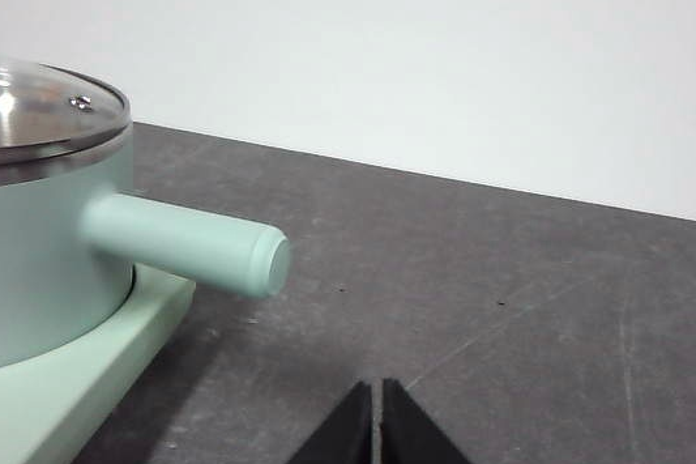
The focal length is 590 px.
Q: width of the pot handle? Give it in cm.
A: 2.8
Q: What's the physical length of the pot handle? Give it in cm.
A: 8.7
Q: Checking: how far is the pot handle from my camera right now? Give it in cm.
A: 23.7
